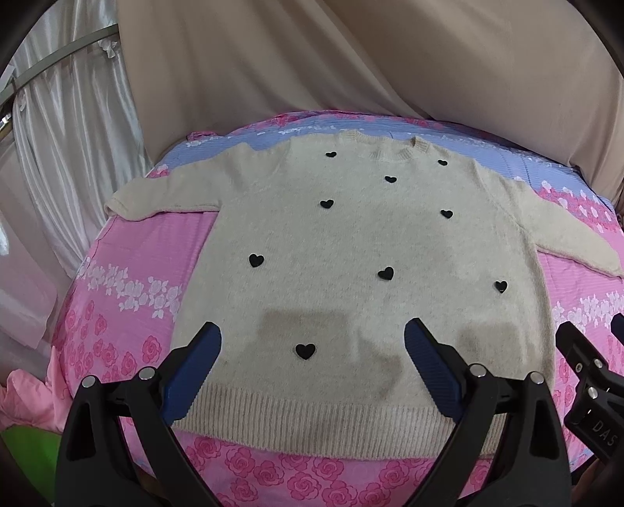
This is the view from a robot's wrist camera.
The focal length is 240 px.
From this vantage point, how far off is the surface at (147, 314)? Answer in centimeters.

27.3 centimeters

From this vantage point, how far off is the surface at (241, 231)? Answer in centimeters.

32.5 centimeters

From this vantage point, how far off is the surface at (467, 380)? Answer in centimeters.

6.3 centimeters

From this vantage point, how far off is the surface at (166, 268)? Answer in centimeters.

31.5 centimeters

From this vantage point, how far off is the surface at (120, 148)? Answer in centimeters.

41.8 centimeters

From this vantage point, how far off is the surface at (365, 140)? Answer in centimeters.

43.8 centimeters

